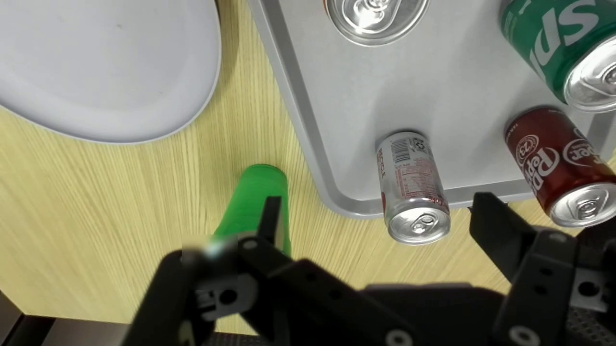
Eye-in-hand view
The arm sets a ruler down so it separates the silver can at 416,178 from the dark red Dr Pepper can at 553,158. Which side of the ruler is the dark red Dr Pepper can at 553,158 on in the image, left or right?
Right
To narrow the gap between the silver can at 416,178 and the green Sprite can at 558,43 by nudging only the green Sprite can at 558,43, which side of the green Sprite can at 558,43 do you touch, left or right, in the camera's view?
Right
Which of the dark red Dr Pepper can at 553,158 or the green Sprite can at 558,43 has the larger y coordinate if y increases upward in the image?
The green Sprite can
